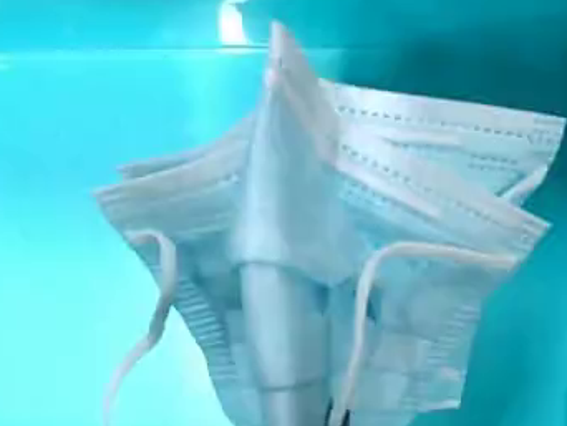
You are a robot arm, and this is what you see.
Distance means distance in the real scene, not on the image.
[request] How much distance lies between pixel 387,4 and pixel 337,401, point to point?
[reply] approx. 129 mm
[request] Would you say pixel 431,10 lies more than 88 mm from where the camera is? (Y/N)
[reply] Y
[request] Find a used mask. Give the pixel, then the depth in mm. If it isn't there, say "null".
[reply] 317,275, 128 mm
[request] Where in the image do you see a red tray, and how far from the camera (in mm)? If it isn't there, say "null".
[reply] null
